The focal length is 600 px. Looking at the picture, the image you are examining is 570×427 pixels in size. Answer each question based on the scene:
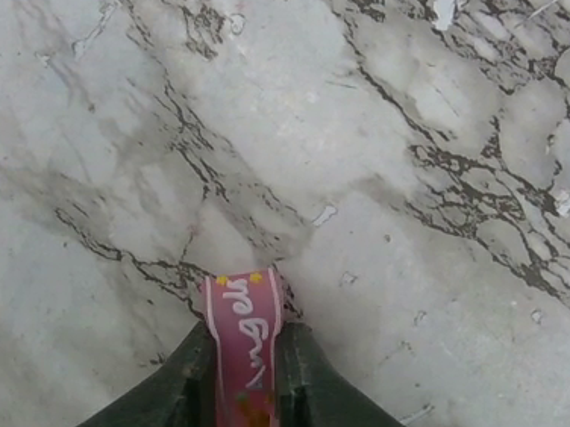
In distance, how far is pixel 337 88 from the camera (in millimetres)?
150

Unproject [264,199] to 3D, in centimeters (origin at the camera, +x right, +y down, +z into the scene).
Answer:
(-0.5, -0.3, 15.2)

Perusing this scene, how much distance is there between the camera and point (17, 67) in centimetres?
15.4

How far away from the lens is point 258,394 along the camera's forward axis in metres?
0.14

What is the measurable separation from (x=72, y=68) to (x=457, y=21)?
9.6 cm

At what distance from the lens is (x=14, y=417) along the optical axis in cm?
15.7

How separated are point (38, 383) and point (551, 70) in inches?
6.06

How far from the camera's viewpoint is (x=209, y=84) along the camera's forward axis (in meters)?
0.15

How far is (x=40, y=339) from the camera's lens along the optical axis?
156 millimetres

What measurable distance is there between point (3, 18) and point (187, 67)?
0.161 ft

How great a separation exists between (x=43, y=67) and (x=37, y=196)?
33 millimetres

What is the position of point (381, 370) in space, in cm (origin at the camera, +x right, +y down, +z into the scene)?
(2.5, 4.0, 15.2)

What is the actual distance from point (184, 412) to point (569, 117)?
116mm

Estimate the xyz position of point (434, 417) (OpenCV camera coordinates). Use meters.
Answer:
(0.039, 0.053, 0.151)

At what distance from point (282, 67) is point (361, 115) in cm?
2.3

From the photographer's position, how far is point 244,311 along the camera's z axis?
0.14 meters

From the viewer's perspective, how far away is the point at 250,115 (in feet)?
0.50

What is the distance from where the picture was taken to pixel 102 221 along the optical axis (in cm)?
15.4
